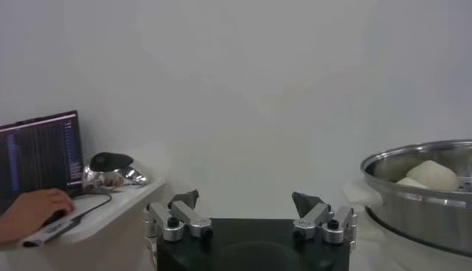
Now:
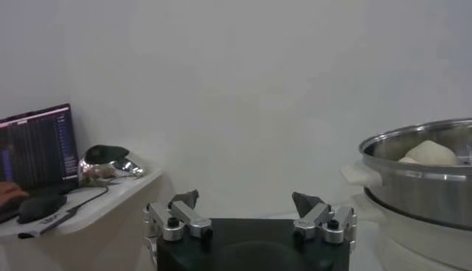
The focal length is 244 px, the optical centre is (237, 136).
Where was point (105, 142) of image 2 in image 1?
[110, 148]
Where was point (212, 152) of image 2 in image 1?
[215, 162]
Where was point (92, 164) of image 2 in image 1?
[96, 171]
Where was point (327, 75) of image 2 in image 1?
[330, 90]
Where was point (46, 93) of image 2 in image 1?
[55, 100]
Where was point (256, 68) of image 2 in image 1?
[260, 81]
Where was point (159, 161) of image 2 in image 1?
[162, 170]
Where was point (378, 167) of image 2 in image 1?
[379, 187]
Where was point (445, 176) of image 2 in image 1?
[446, 201]
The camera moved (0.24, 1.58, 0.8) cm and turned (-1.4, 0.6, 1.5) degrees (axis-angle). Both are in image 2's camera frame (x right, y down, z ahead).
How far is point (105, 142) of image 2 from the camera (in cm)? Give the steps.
Same point in image 1: (110, 148)
Lens distortion: small
With the camera's turn undone = (110, 148) rotated by (1.4, -0.6, -1.5) degrees = (107, 145)
Parallax in y = 145 − 142 = 3 px, too small to triangulate
Depth ≈ 73.1 cm
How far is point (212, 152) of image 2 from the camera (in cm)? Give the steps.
Same point in image 1: (215, 162)
Lens distortion: small
With the camera's turn undone = (215, 162) rotated by (1.4, -0.6, -1.5) degrees = (213, 157)
Parallax in y = 157 − 152 = 5 px, too small to triangulate
Depth ≈ 69.1 cm
